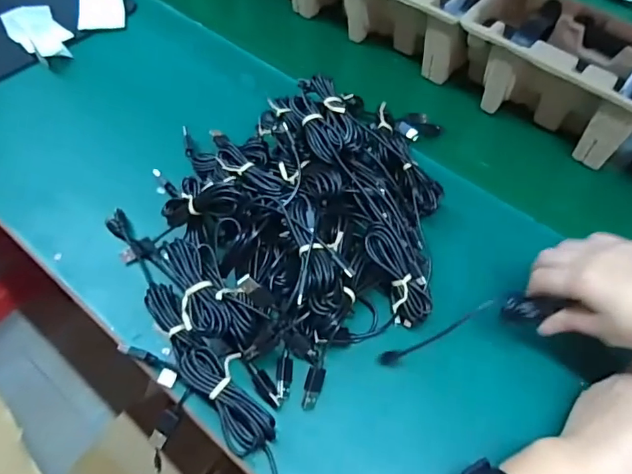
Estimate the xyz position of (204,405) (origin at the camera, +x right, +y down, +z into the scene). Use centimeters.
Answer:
(-8.8, 13.4, 41.8)

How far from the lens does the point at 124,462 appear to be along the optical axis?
85.9 cm

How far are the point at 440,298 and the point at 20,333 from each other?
1058 millimetres

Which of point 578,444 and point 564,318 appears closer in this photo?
point 578,444

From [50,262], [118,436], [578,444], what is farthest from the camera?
[118,436]

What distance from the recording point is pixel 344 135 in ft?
1.477

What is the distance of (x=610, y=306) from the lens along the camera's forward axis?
0.324m

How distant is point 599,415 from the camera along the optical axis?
343 millimetres

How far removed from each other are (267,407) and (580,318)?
9.89 inches

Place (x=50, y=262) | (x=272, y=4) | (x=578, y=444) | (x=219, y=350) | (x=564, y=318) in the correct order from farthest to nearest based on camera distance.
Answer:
1. (x=272, y=4)
2. (x=50, y=262)
3. (x=219, y=350)
4. (x=564, y=318)
5. (x=578, y=444)

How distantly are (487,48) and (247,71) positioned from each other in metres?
0.302

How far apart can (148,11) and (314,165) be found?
421 millimetres

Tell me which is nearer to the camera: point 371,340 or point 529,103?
point 371,340

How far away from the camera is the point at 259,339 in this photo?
15.53 inches

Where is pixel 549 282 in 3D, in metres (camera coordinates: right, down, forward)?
(0.178, 0.034, 0.359)

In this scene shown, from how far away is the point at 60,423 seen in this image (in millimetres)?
1093

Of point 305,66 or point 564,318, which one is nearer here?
point 564,318

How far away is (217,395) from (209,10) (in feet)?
2.268

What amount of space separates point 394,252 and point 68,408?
0.968 metres

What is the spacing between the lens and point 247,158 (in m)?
0.485

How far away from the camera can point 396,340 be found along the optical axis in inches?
17.31

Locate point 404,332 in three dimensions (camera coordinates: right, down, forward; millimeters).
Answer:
(81, 85, 442)

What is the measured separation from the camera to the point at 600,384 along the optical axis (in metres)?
0.372
